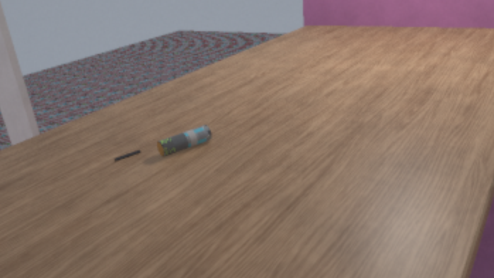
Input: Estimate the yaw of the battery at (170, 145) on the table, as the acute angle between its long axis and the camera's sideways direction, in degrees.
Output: about 36°
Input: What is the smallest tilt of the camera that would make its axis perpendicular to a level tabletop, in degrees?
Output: about 66°
